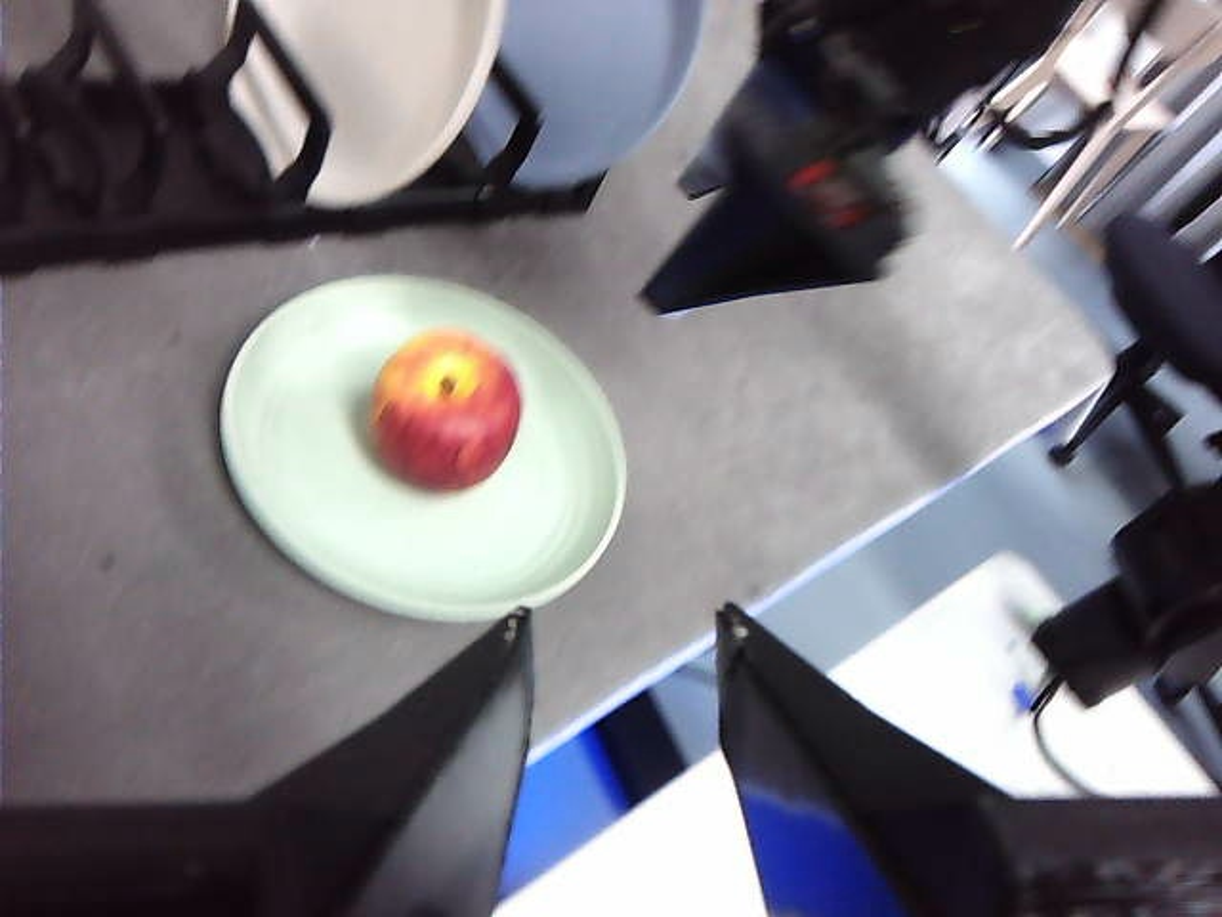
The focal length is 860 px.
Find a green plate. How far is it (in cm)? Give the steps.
Pixel: (499, 545)
Opposite edges: (237, 355), (608, 541)
Span in pixels = sqrt((608 - 237)^2 + (541 - 355)^2) = 415 px
Real span: about 19.9 cm
Distance from the camera = focal length * real span / span in pixels = 860 * 19.9 / 415 = 41.2 cm
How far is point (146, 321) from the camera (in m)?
0.42
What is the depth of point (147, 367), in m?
0.41
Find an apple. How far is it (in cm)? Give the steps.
Pixel: (447, 400)
Opposite edges: (445, 331), (445, 490)
Span in pixels = 490 - 331 = 159 px
Real span: about 7.5 cm
Distance from the camera = focal length * real span / span in pixels = 860 * 7.5 / 159 = 40.6 cm
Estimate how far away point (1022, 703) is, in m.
0.55
